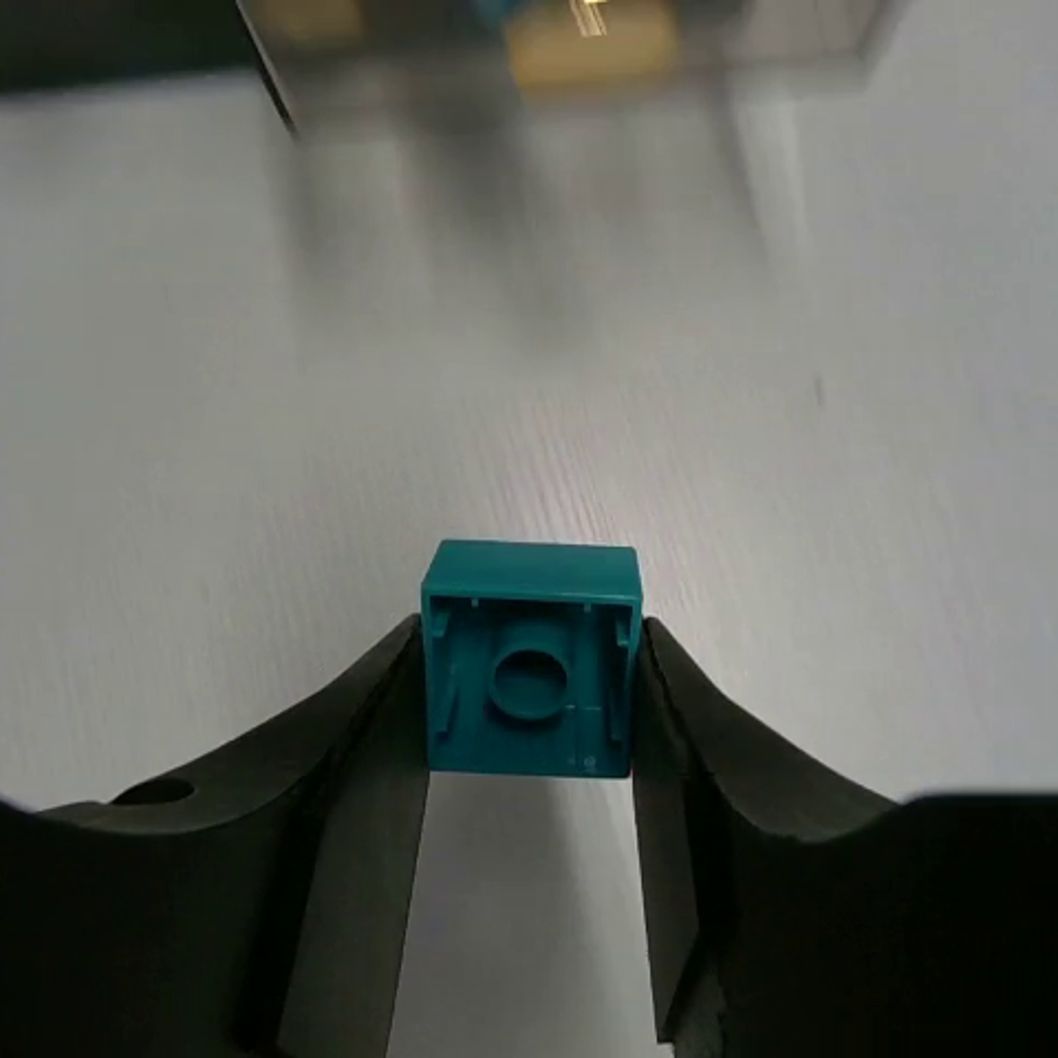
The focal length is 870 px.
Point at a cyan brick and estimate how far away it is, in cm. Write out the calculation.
Location: (530, 600)
Endpoints: (526, 775), (534, 542)
Size in pixels = √((534 − 526)² + (775 − 542)²) = 233 px
Physical size ≈ 3.5 cm
Distance = focal length × physical size ÷ size in pixels = 870 × 3.5 ÷ 233 = 13.1 cm
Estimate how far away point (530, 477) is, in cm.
30.0
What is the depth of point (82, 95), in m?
0.322
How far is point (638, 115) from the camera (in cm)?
32.7
